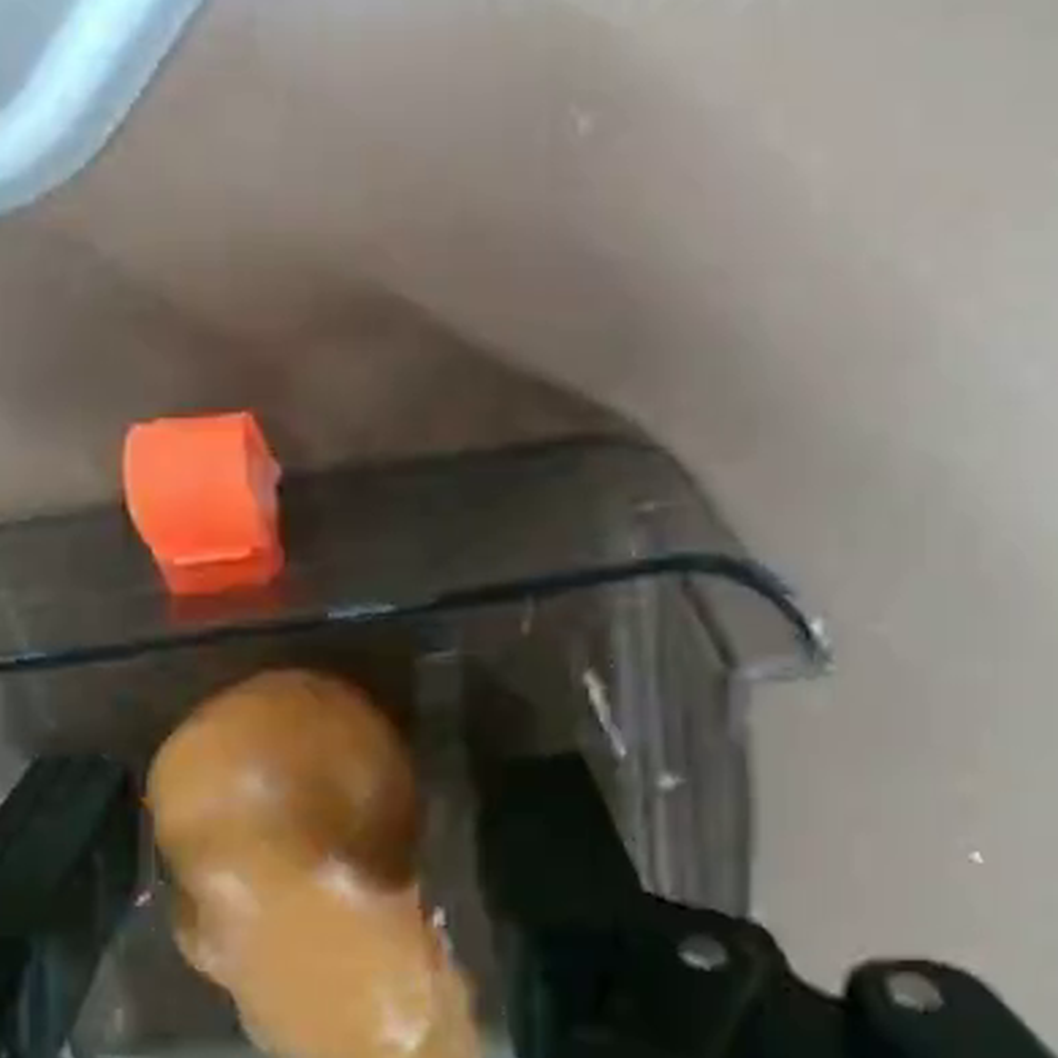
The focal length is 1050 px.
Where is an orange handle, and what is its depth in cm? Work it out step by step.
Position in the image: (202, 497)
Opposite edges: (195, 415), (213, 593)
Size in pixels = sqrt((213 - 195)^2 + (593 - 415)^2) = 179 px
True size: about 2.1 cm
Distance = focal length * true size / size in pixels = 1050 * 2.1 / 179 = 12.3 cm
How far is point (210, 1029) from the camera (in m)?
0.194
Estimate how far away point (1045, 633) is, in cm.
15.9
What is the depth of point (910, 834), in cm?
17.6
